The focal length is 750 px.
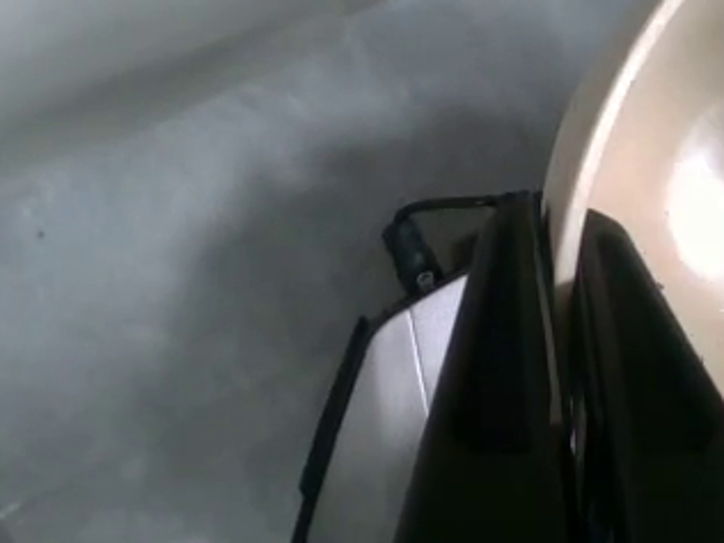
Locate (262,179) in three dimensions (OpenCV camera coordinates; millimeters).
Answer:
(-83, -80, 678)

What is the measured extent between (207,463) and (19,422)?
15.5 centimetres

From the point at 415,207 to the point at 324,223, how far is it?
21.4 cm

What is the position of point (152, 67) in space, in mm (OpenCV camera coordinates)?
(-121, -121, 470)

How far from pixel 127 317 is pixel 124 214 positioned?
3.45 inches

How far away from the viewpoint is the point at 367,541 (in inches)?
18.57

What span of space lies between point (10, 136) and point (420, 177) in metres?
0.330

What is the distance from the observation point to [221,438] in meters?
0.701

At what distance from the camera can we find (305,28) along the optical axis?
528 millimetres

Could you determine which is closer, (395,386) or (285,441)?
(395,386)

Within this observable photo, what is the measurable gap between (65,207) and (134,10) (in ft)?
1.071

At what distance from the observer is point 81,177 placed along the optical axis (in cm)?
66.9

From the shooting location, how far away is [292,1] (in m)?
0.461

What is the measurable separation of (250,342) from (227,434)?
0.085 m

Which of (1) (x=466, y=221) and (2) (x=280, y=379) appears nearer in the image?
(1) (x=466, y=221)

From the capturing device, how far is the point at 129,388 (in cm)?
69.0

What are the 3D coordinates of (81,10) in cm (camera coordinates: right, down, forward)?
(-12.1, -11.5, 35.5)

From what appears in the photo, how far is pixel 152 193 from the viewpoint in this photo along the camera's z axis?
67.3 cm

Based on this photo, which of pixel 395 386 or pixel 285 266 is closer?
pixel 395 386

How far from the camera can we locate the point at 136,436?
69.5 centimetres

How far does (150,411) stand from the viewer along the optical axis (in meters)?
0.693
